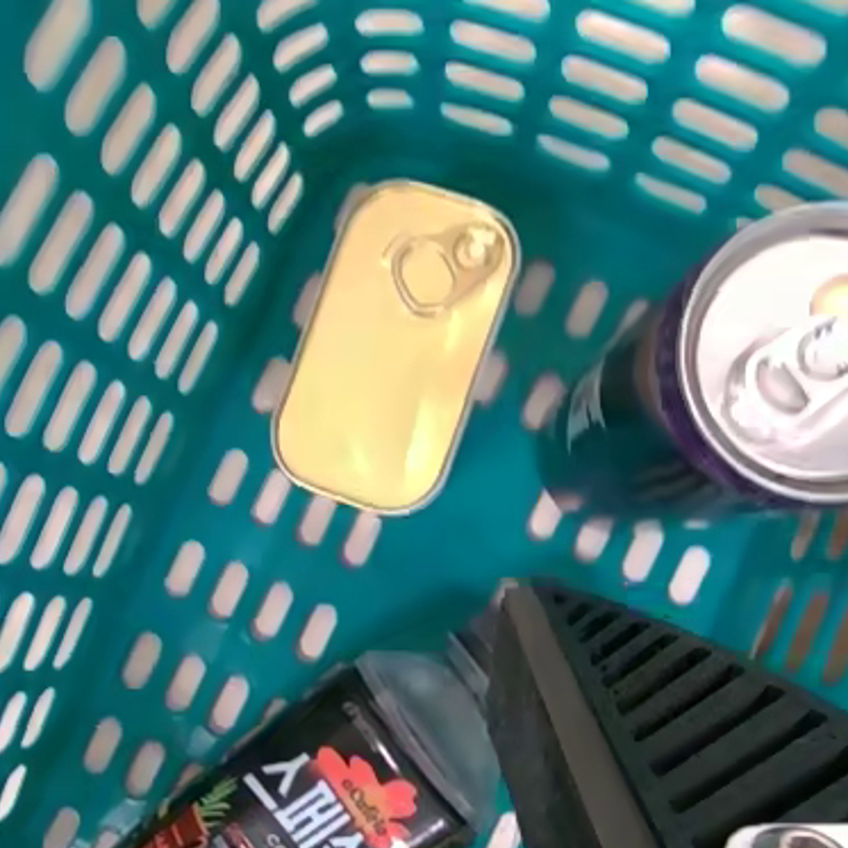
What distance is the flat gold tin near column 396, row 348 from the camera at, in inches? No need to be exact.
11 inches
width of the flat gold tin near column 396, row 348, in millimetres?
54 millimetres
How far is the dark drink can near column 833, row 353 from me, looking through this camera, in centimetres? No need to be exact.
16 centimetres
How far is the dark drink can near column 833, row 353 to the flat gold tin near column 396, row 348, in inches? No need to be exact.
5 inches
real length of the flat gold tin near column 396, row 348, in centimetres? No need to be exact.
10 centimetres
